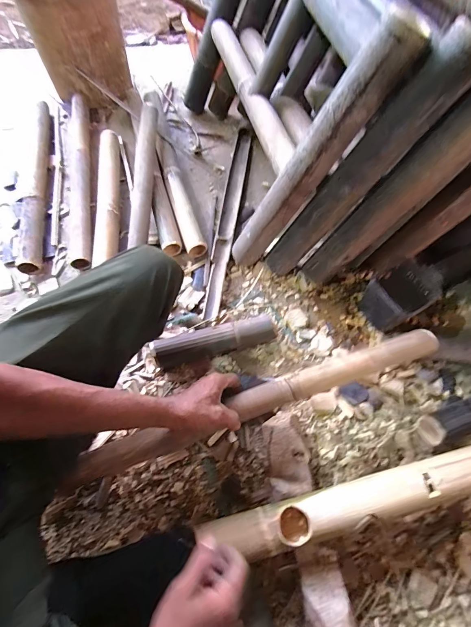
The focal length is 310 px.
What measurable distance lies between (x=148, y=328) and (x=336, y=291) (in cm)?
46.5

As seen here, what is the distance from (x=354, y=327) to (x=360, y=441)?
9.67 inches

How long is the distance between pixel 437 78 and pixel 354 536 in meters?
0.725

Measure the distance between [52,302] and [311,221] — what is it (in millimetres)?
481

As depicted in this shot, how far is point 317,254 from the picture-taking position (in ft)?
2.331

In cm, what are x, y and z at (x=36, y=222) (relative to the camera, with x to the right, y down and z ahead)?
(-50.0, -23.0, 78.6)

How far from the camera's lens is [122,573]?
415 millimetres

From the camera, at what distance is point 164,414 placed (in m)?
0.429

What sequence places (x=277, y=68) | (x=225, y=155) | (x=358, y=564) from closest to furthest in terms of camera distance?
(x=358, y=564) < (x=277, y=68) < (x=225, y=155)

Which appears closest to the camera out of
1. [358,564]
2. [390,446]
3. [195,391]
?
[195,391]

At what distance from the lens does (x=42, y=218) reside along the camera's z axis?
0.814 m

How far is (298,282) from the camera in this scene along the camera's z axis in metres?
0.766

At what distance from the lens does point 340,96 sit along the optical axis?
0.474m

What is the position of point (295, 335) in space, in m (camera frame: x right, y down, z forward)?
(0.137, 0.049, 0.707)

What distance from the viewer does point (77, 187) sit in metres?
0.869

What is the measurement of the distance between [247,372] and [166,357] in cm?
17.4

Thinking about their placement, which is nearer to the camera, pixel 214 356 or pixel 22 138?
pixel 214 356

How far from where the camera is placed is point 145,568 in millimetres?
425

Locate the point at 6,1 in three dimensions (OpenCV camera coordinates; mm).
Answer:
(-1098, -1497, 1497)

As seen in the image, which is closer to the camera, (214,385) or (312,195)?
(214,385)

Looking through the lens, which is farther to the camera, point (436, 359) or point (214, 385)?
point (436, 359)

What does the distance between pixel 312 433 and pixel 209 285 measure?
39.5cm

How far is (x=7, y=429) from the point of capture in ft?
1.097
